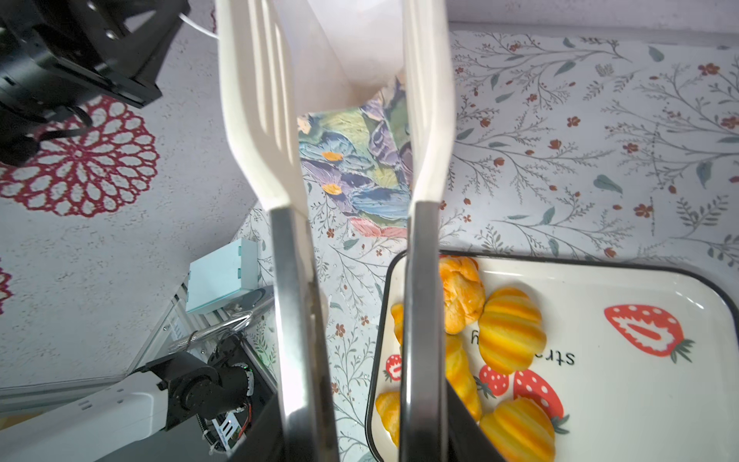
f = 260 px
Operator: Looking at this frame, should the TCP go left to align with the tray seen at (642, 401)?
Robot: no
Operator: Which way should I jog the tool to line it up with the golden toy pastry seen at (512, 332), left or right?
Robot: right
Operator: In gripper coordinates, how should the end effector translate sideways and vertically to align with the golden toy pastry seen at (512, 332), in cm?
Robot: 15.9 cm to the right; 13.5 cm down
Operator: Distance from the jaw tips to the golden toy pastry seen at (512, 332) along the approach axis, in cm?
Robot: 13.6 cm
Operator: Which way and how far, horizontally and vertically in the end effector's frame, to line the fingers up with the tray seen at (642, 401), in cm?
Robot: 27.6 cm to the right; 17.4 cm down
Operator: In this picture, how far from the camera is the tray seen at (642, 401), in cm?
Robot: 25.6 cm
